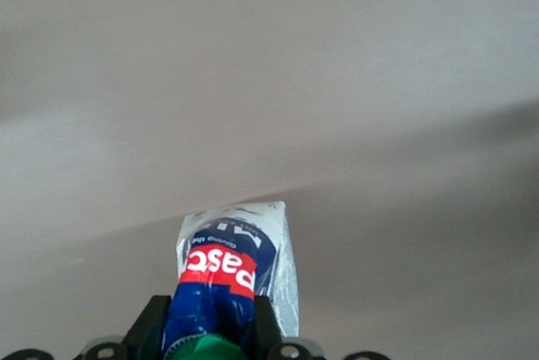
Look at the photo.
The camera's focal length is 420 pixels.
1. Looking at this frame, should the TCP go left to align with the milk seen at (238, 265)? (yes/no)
No
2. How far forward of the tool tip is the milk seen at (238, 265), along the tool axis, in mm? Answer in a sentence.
Looking down the gripper's axis, the fingertips are behind the milk seen at (238, 265) by 8 mm.
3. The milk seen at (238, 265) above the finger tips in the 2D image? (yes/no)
Yes.
